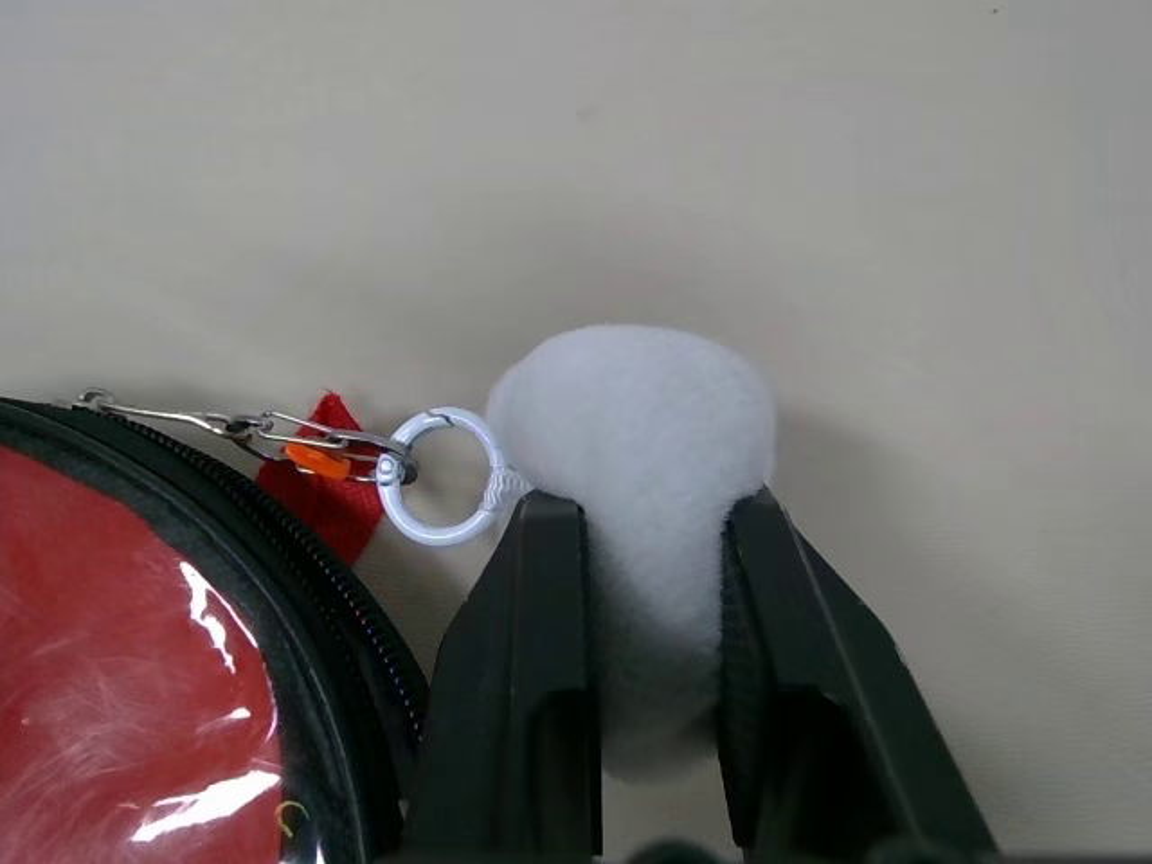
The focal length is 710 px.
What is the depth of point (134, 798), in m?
0.113
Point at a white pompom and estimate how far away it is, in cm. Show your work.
Location: (630, 468)
Opposite edges: (601, 326), (717, 666)
Size in the image = sqrt((717 - 601)**2 + (666 - 326)**2) = 359 px
True size ~ 4.1 cm
Distance from the camera = focal length * true size / size in the image = 710 * 4.1 / 359 = 8.1 cm
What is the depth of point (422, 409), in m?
0.136
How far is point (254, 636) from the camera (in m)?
0.112
